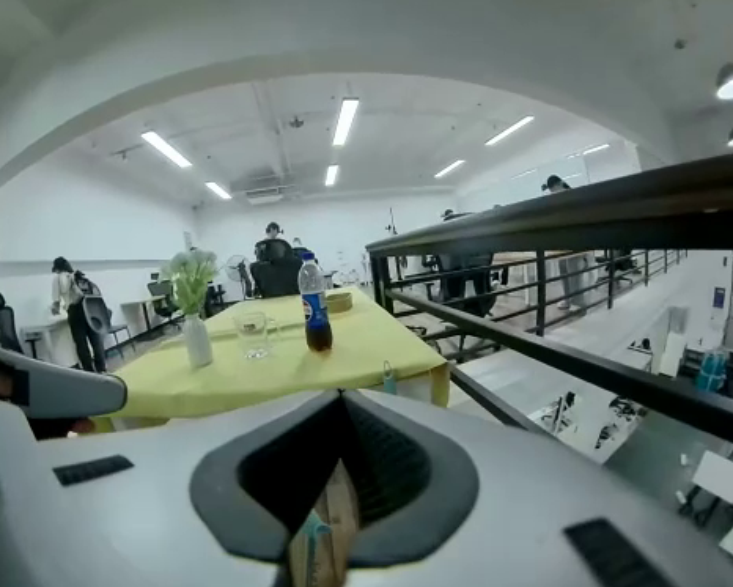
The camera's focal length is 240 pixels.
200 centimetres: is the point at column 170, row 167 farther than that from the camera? Yes.
